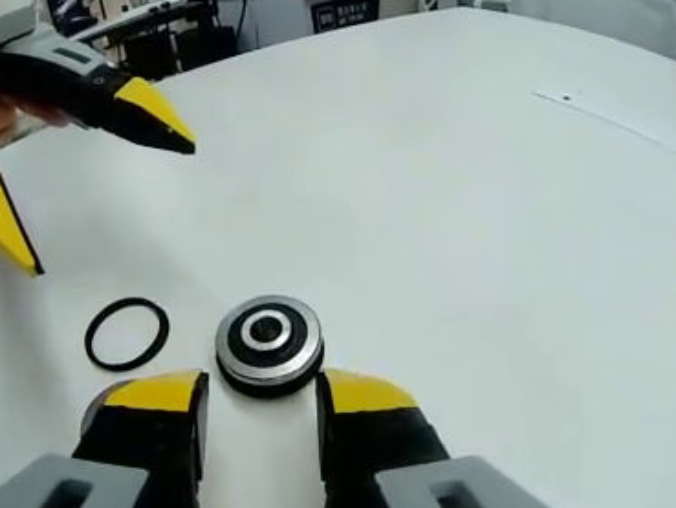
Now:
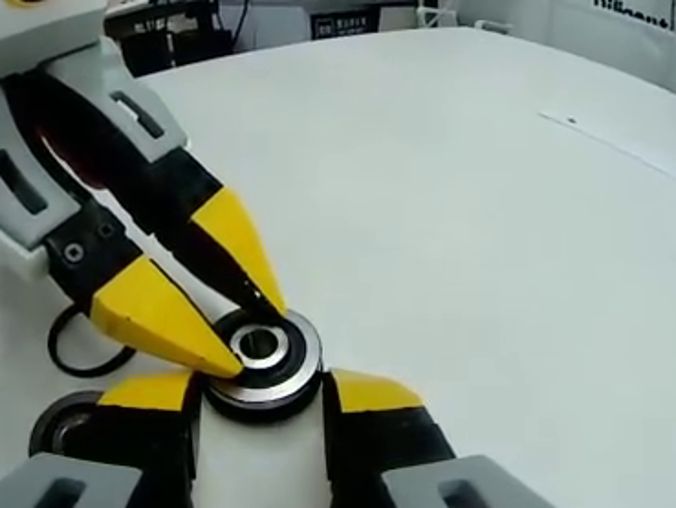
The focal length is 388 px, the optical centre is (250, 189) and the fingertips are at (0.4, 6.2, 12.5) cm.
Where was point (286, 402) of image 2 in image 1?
[291, 378]
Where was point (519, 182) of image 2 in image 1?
[512, 165]
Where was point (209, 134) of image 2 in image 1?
[215, 135]
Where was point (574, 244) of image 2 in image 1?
[565, 224]
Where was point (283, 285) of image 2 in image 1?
[286, 275]
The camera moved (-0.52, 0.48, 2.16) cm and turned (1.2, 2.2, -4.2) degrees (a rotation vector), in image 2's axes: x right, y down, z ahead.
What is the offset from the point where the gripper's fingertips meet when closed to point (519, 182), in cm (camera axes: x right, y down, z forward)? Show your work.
In image 1: (512, 165)
Lens distortion: too large to triangulate
Depth ≈ 22.0 cm
Right of the camera ≈ 18.5 cm
Down from the camera ≈ -0.5 cm
From the fingertips = (right, down, depth) - fingertips = (18.5, -0.5, 22.0) - (0.4, 6.2, 12.5) = (18.1, -6.7, 9.5) cm
Between the fingers? no
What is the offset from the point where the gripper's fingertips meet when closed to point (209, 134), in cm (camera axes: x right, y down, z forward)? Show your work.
In image 1: (215, 135)
Lens distortion: small
Without the rotation = (215, 135) rotated by (-1.2, -2.2, 4.2) degrees = (204, 140)
Parallax in y = 140 - 134 = 6 px, too small to triangulate
Depth ≈ 33.1 cm
Right of the camera = (x - centre x) * depth / focal length = (209 - 250) * 33.1 / 388 = -3.5 cm
Down from the camera = (y - centre y) * depth / focal length = (134 - 189) * 33.1 / 388 = -4.7 cm
From the fingertips = (right, down, depth) - fingertips = (-3.5, -4.7, 33.1) - (0.4, 6.2, 12.5) = (-3.9, -10.9, 20.6) cm
Between the fingers? no
